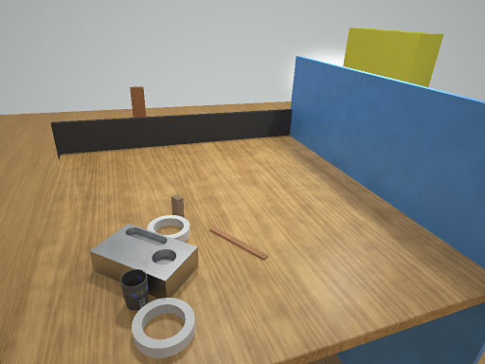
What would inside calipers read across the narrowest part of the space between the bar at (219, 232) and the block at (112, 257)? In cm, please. 12 centimetres.
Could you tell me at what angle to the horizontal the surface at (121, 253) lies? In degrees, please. 0°.
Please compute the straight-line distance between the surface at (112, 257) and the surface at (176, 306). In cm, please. 18 centimetres.
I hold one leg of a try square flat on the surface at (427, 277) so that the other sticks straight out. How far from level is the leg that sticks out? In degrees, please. 90°.
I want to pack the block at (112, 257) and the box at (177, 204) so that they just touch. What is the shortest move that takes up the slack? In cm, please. 14 centimetres.
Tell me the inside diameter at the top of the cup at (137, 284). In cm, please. 4 centimetres.
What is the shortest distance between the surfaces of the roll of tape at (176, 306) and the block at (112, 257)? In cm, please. 1 centimetre.
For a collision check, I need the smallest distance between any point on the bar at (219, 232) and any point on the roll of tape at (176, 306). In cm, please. 22 centimetres.
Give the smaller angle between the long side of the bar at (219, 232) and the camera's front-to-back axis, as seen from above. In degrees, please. 52°.
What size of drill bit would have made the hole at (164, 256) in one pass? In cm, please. 5 centimetres.
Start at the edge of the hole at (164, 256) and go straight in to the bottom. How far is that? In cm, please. 2 centimetres.
